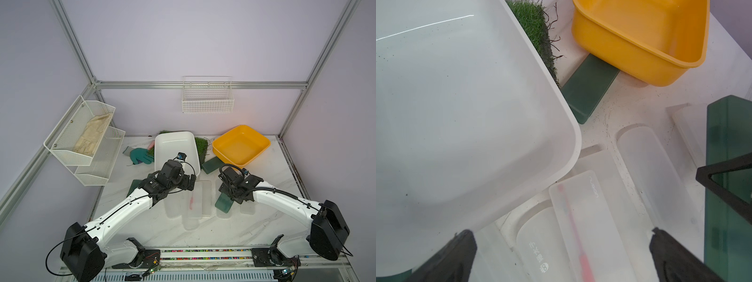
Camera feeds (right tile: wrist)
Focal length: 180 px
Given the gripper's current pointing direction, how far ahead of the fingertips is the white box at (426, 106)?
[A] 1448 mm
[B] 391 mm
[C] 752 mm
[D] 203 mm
[D] 203 mm
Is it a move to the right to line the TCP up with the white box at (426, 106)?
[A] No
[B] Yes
[A] No
